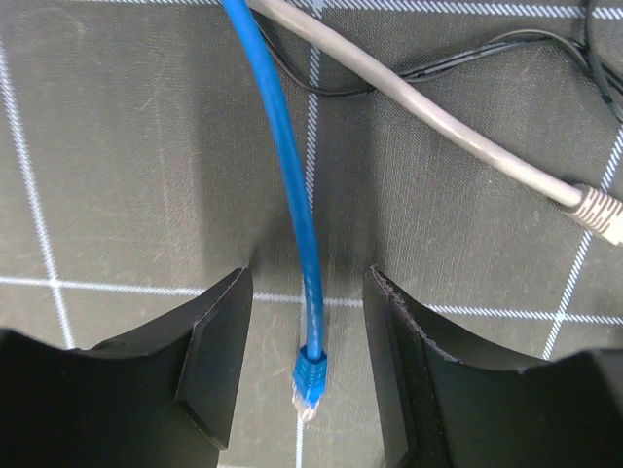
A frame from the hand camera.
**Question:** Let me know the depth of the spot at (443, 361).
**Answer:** Somewhere near 0.06 m.

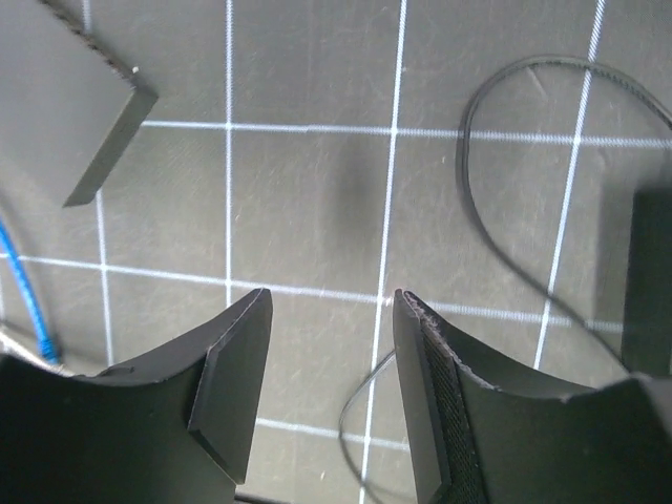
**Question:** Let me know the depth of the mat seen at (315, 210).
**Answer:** Somewhere near 0.27 m.

